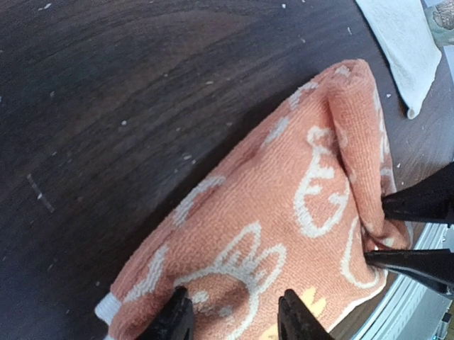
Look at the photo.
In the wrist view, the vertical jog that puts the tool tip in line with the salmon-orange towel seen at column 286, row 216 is 27 mm up.
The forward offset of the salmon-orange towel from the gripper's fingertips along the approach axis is 26 mm.
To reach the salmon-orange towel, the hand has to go right.
